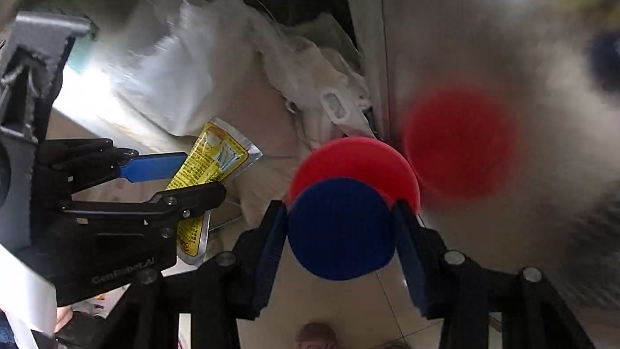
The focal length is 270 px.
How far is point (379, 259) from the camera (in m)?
0.10
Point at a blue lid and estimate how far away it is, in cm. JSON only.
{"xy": [341, 236], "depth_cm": 10.3}
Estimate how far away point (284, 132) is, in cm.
53.5
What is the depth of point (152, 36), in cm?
27.8
